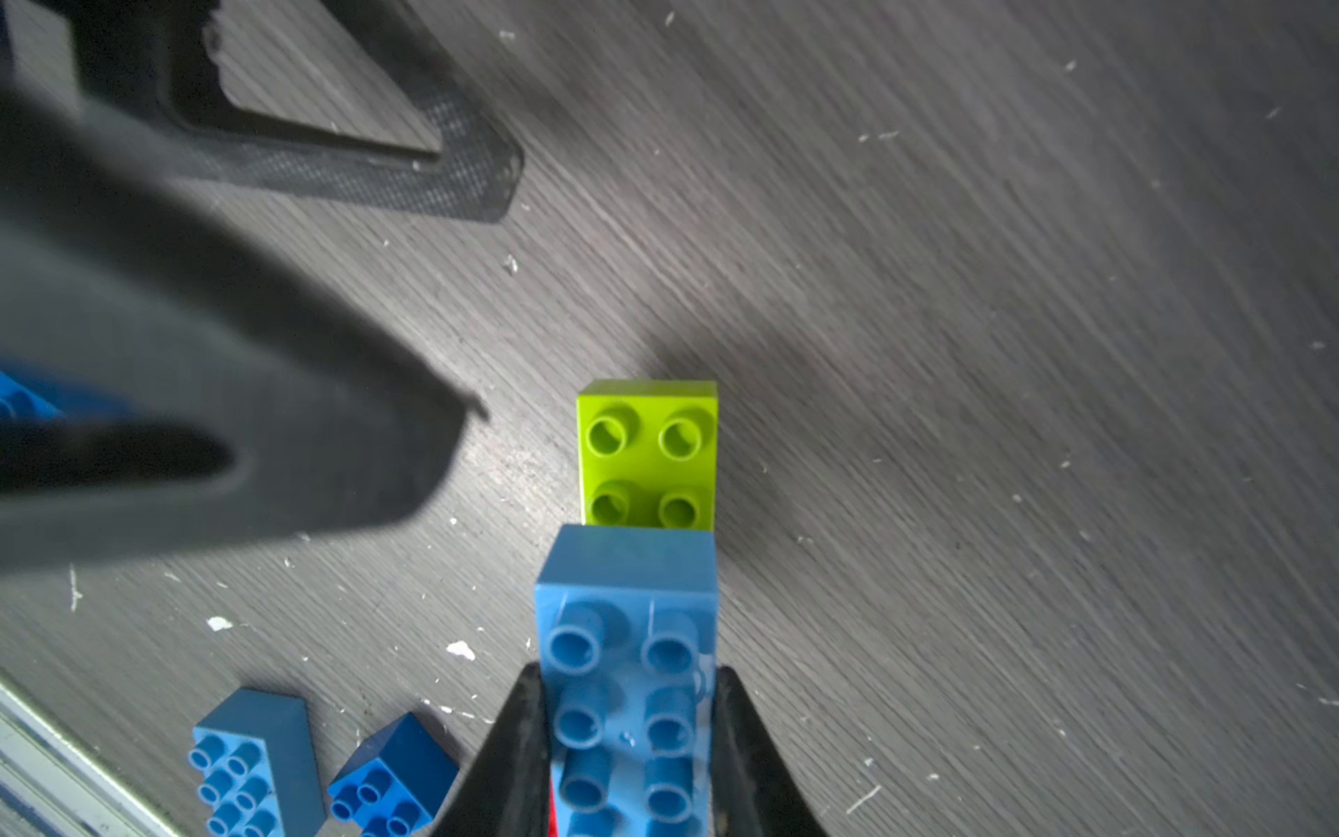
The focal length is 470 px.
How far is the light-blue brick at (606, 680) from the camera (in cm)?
7.7
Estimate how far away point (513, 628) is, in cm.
16.8
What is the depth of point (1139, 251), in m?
0.11
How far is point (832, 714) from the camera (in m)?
0.16
